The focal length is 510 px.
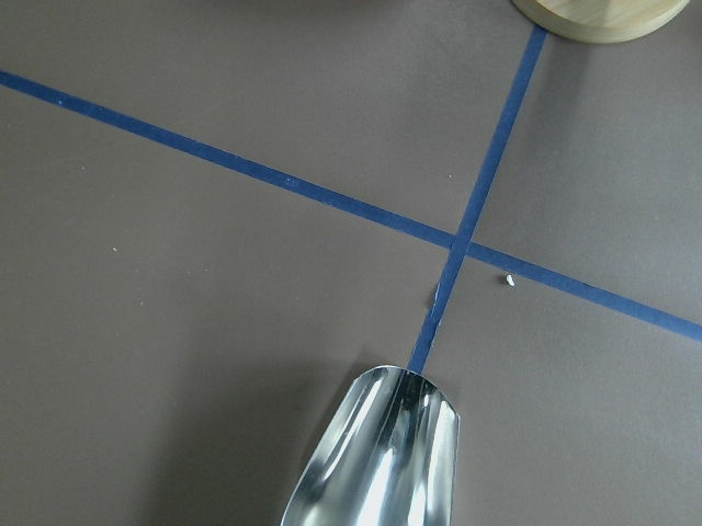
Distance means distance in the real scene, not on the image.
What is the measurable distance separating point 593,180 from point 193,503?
13.23 inches

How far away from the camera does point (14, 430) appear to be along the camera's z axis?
331mm

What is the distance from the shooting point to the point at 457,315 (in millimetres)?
332

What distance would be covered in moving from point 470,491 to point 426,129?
0.238 m

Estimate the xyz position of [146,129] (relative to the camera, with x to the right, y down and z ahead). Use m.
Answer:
(-0.138, -0.088, 0.340)

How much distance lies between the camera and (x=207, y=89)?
34.1 cm

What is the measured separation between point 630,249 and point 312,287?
0.210 m

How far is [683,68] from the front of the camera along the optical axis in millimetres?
338

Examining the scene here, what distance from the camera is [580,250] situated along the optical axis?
33.3 centimetres

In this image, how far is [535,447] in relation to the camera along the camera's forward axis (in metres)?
0.327

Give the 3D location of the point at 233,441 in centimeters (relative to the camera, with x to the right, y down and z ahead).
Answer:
(-7.7, 11.7, 32.9)

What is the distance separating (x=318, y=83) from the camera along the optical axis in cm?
34.0

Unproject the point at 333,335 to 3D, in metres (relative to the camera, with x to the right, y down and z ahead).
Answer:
(-0.012, 0.049, 0.332)

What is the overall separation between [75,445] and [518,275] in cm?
31.0

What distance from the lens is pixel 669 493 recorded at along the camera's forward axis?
1.065 feet

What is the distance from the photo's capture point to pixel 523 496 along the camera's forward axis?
325mm

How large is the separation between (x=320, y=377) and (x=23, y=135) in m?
0.257

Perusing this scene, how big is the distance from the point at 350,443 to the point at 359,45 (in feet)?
0.846
